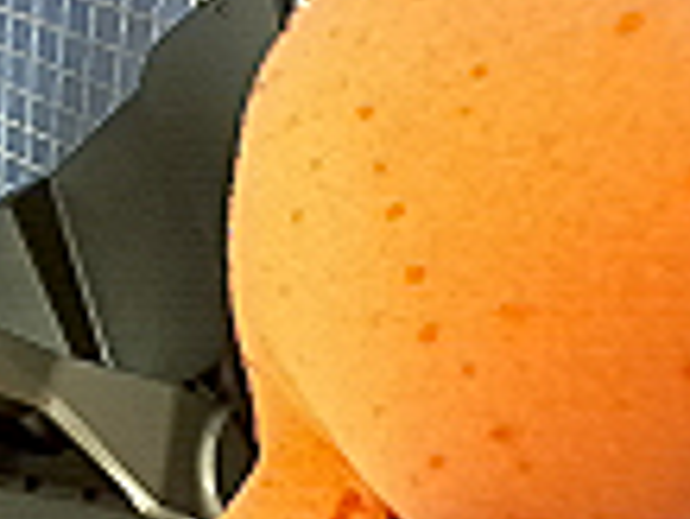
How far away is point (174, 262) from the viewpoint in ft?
1.512

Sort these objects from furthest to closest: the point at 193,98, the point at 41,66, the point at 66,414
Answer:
the point at 41,66
the point at 193,98
the point at 66,414

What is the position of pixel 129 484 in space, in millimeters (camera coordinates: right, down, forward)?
(-118, 123, 299)

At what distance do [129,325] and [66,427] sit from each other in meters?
0.205

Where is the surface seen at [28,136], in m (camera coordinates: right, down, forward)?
(-0.479, -0.187, 0.846)

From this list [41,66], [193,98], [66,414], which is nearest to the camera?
[66,414]

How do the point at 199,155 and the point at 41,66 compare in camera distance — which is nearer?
the point at 199,155

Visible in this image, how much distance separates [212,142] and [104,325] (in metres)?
0.223

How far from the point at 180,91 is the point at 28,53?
559mm

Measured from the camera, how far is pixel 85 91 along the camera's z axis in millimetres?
784

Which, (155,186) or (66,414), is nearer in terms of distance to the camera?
(66,414)

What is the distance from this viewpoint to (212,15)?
0.380m

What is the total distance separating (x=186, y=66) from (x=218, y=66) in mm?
28

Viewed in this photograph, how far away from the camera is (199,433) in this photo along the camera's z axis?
13.41 inches

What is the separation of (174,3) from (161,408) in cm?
54.5

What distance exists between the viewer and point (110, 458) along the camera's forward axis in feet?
0.975

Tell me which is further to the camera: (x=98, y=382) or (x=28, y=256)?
(x=28, y=256)

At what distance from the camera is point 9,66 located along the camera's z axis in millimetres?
827

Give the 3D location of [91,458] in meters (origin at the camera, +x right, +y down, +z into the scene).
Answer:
(-0.141, 0.112, 0.306)

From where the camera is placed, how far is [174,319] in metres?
0.465

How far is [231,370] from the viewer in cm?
36.0

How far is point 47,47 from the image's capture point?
79.2 centimetres

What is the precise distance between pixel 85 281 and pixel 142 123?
15.6 centimetres
